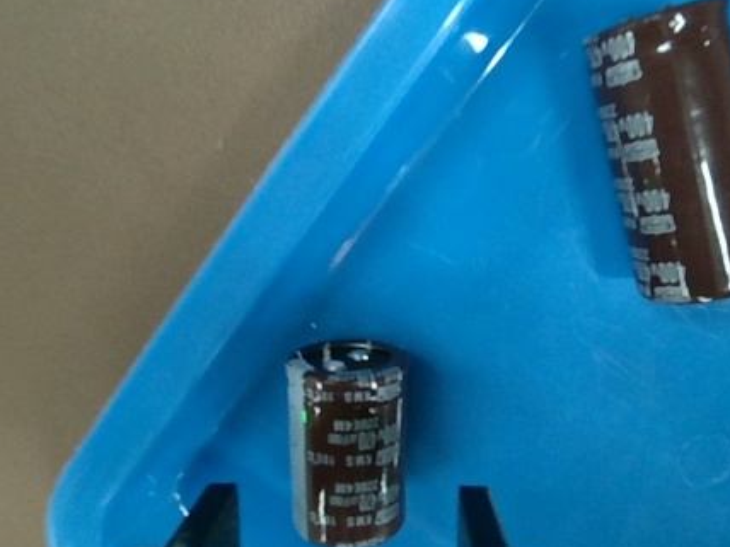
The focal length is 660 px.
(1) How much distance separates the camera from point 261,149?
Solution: 17.1 cm
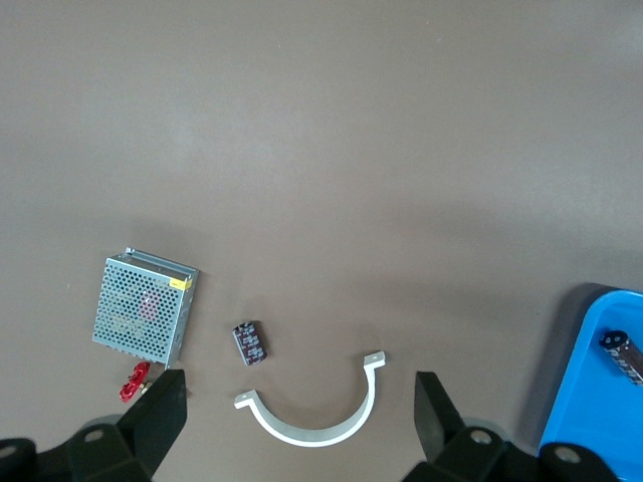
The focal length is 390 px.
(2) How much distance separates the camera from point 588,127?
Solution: 42.6 cm
